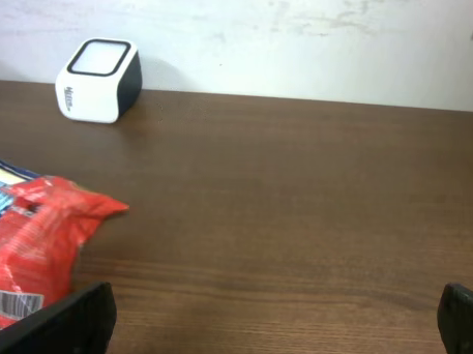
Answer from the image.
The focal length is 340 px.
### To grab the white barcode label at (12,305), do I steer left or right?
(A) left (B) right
A

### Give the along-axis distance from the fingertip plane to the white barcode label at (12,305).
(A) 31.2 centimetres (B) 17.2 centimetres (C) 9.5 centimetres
C

